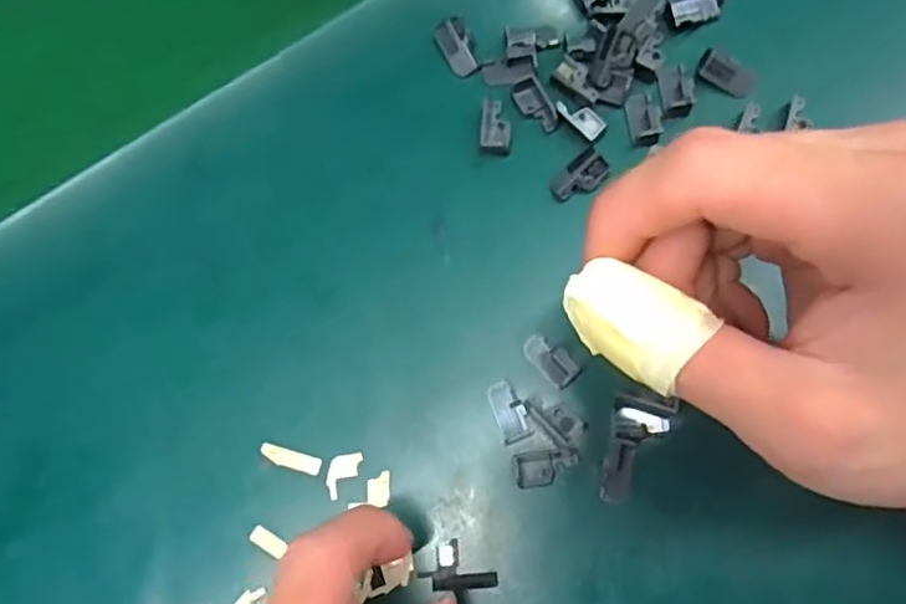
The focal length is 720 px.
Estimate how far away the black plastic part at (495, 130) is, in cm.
27.9
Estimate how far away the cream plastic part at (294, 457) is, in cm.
25.5
